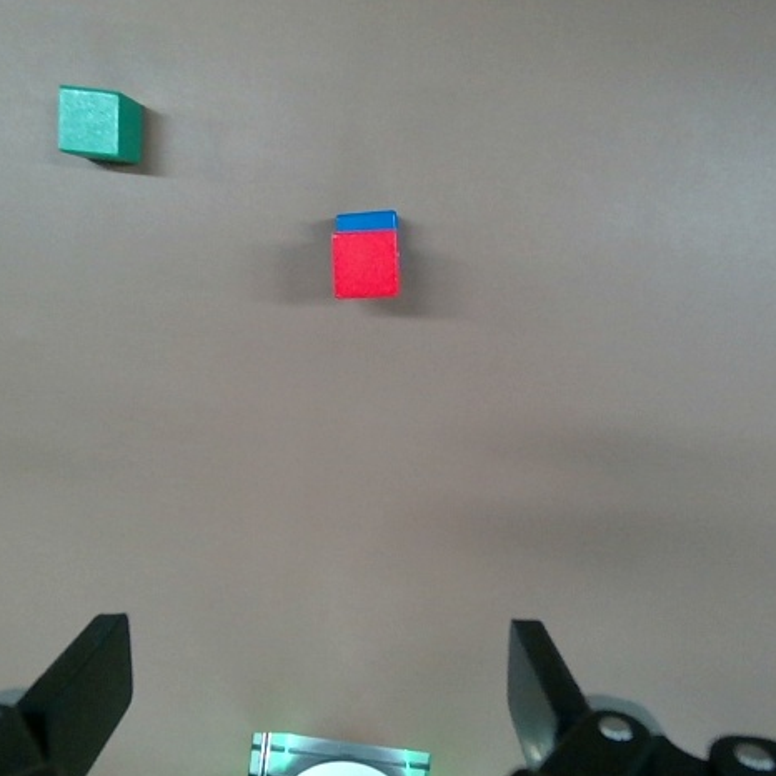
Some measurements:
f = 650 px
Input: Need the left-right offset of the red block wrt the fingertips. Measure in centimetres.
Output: 0.9 centimetres right
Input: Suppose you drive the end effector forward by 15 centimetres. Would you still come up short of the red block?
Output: Yes
